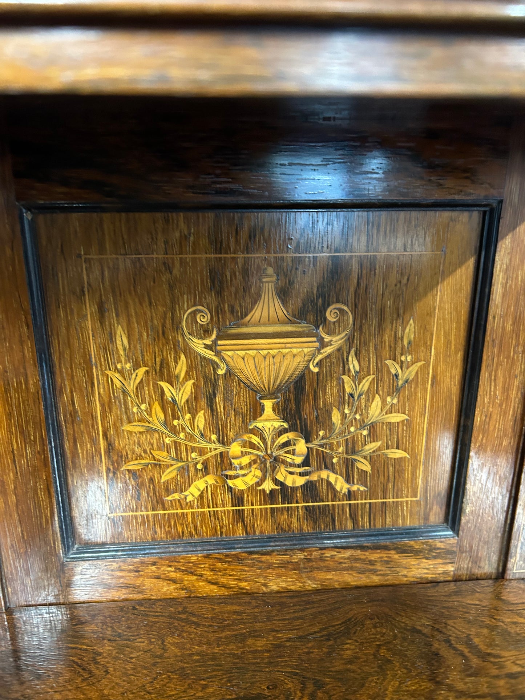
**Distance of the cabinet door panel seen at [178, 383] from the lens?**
Approximately 41.8 cm

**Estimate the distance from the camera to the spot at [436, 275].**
Approximately 41.2 cm

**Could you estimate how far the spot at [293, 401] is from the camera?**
Approximately 42.7 cm

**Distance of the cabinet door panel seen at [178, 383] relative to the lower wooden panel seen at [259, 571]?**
Approximately 14.2 cm

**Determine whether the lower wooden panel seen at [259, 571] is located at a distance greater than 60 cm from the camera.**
Nope

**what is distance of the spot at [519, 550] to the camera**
Approximately 45.6 cm

